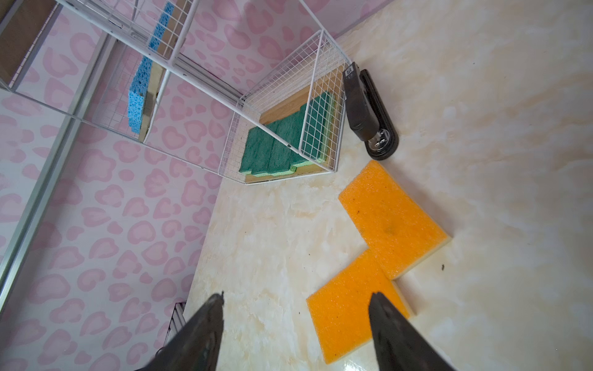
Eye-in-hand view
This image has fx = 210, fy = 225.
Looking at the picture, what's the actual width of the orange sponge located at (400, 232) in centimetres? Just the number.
7

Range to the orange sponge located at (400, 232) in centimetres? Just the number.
22

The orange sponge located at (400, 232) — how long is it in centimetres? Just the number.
11

